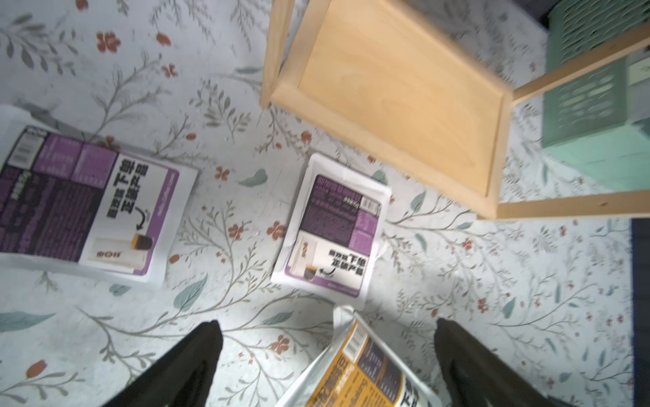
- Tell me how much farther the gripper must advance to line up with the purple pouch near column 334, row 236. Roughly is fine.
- Along the tool axis, the purple pouch near column 334, row 236 sits beyond the tool tip by 12 centimeters.
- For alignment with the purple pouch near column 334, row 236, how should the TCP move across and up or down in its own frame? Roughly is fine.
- In the end effector's frame, pointing the fingers straight at the purple pouch near column 334, row 236 calls for a shift of 1 centimeter right and 4 centimeters down.
